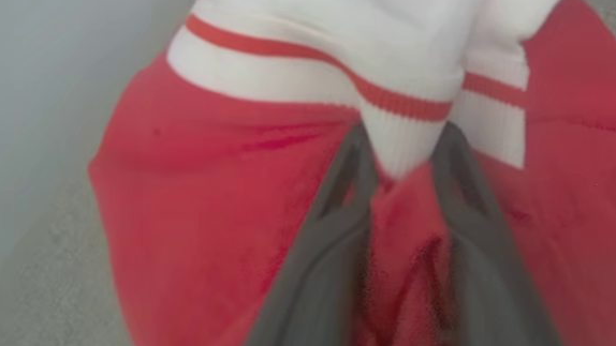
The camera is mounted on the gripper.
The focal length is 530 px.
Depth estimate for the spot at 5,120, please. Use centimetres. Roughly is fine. That's 47 centimetres.
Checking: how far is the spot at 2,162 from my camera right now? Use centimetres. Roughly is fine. Looks like 50 centimetres.
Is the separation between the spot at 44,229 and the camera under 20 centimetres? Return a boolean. false
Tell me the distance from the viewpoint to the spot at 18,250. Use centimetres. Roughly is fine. Approximately 32 centimetres.
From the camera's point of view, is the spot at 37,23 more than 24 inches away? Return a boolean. false
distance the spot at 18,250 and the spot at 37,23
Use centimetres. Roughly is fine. Looks like 20 centimetres.
